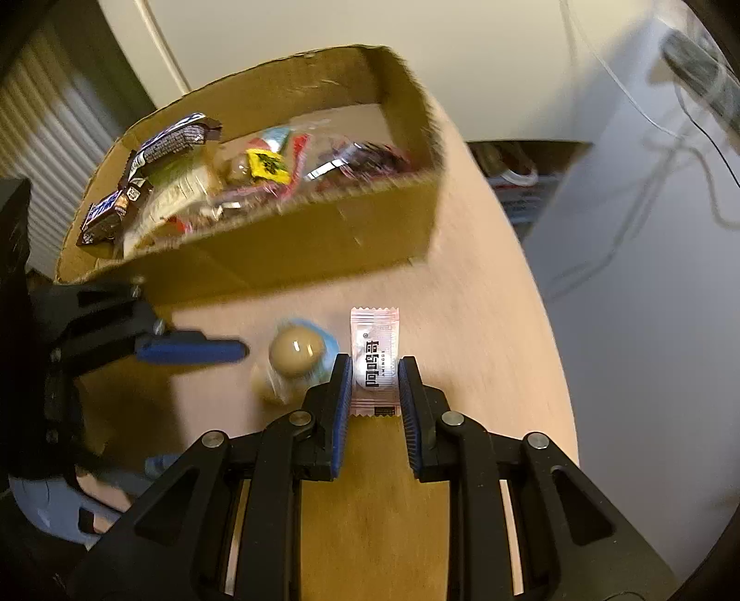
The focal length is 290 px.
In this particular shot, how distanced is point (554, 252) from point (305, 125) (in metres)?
0.646

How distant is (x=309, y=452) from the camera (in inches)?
2.66

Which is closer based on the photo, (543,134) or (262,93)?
(262,93)

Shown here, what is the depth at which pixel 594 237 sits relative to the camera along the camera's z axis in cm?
44.3

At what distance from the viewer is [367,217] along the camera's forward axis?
10.4cm

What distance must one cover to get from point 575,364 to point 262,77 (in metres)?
0.788

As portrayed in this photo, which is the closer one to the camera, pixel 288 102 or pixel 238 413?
pixel 238 413

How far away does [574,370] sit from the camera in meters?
0.559

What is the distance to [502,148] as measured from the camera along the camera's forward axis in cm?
49.3

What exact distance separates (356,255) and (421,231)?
31 mm

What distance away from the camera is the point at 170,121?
0.572 ft

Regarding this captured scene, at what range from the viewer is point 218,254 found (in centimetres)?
10.7

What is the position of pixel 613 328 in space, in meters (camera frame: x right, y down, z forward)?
(0.488, 0.073, 0.417)

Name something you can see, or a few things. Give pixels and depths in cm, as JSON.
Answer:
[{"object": "small white sachet", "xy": [374, 361], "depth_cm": 12.2}, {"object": "cardboard box", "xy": [323, 240], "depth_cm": 11.3}, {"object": "round brown jelly cup", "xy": [296, 353], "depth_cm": 12.1}]

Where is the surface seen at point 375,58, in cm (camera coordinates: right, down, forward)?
(0.3, -17.7, 16.2)

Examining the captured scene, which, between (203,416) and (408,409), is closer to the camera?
(408,409)

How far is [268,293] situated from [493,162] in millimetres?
504

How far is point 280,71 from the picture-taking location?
0.550 ft
